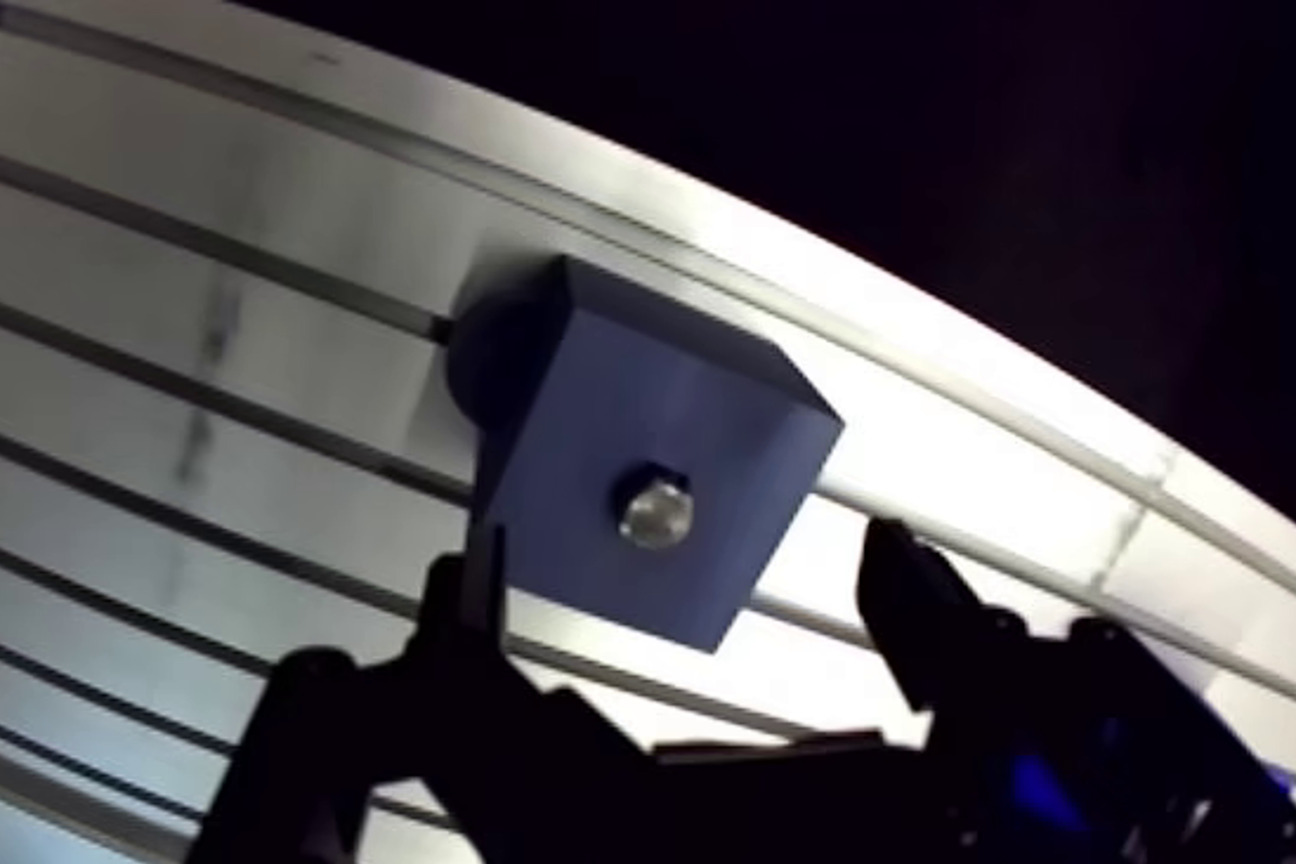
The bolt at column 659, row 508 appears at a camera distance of 9 inches.
